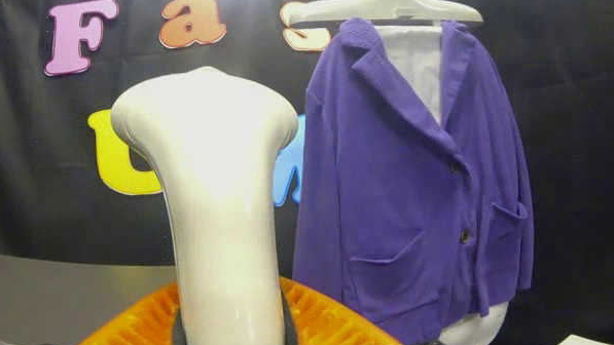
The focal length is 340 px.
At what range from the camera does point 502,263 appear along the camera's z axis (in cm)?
48.5

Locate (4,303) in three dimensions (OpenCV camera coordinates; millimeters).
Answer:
(-384, 229, 283)

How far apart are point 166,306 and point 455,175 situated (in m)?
0.463

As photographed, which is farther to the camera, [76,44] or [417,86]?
[76,44]

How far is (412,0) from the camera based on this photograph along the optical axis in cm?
51.2

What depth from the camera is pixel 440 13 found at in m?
0.522

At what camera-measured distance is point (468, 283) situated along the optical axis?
0.460 metres

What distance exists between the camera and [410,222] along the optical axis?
47.0cm

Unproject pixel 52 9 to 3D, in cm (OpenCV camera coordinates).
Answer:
(-84.3, -62.9, 77.3)

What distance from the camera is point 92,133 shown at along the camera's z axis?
2.784 feet

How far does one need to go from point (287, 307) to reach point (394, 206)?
37.6cm

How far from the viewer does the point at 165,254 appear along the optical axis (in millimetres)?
911

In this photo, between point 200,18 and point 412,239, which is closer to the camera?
point 412,239

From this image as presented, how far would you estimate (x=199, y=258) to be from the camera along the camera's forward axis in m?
0.110

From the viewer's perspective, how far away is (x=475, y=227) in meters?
0.471

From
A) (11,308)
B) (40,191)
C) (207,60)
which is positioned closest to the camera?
(11,308)

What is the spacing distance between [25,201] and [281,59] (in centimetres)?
97.1

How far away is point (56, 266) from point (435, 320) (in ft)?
2.051

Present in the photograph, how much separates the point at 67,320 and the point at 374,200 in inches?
17.38

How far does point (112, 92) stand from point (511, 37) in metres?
1.282

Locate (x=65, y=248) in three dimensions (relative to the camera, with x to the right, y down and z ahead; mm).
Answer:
(-686, 288, 785)

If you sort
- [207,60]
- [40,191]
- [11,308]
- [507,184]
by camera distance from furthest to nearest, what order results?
1. [207,60]
2. [40,191]
3. [507,184]
4. [11,308]

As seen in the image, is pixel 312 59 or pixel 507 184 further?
pixel 312 59
